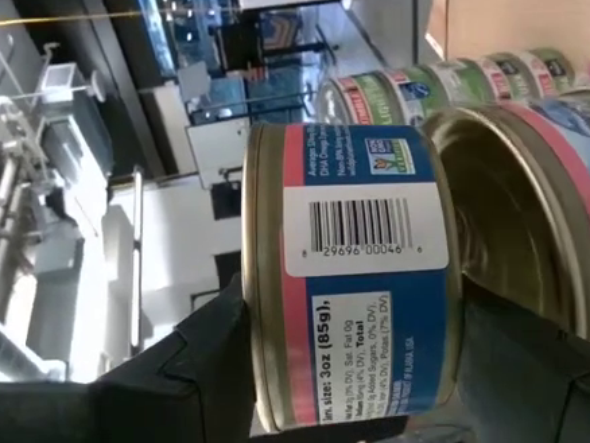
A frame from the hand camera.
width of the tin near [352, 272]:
1.7 inches
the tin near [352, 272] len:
2.6 inches
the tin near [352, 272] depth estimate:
3.3 inches
